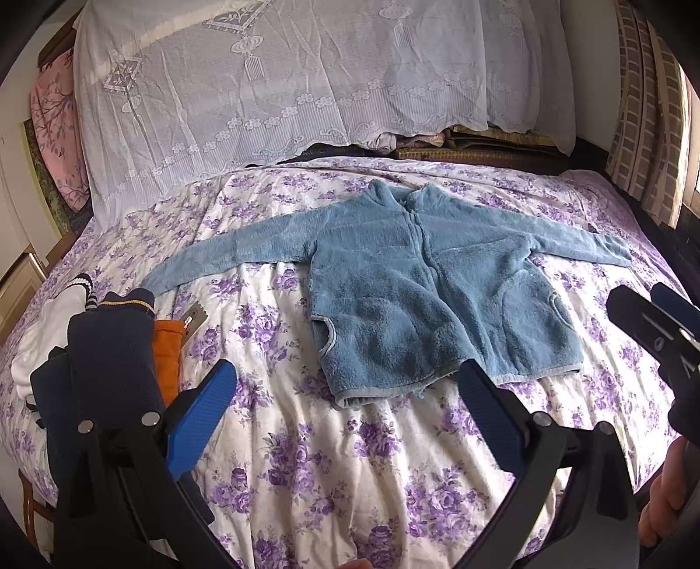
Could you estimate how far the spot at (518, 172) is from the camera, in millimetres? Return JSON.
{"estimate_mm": 572}

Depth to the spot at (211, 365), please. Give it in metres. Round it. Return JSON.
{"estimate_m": 0.25}

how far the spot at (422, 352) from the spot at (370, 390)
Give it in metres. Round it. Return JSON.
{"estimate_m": 0.06}

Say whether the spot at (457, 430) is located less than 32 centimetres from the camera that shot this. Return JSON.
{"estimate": true}

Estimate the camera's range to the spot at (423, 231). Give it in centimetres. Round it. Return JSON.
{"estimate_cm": 39}

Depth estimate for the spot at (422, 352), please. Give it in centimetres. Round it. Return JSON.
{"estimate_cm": 23}

